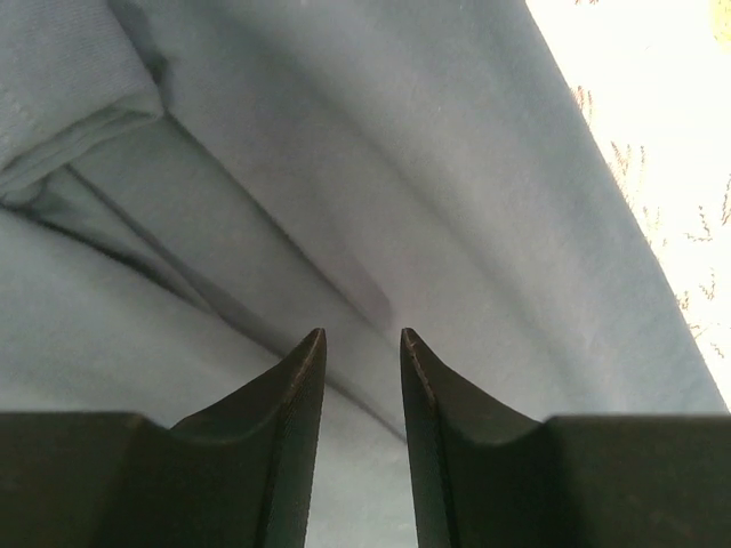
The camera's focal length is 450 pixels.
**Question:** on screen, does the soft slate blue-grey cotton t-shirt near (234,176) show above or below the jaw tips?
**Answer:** above

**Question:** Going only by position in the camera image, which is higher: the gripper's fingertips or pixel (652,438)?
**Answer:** the gripper's fingertips

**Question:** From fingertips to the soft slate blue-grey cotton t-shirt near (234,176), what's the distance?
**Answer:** 6.5 cm

